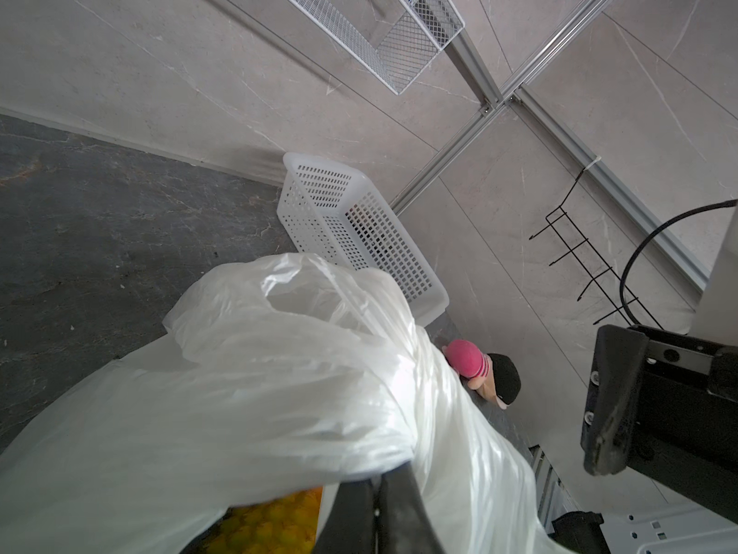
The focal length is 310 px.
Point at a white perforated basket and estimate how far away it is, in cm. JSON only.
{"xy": [340, 222], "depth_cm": 72.3}
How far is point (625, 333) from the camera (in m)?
0.16
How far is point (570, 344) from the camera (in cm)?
74.7
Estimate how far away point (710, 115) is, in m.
0.62
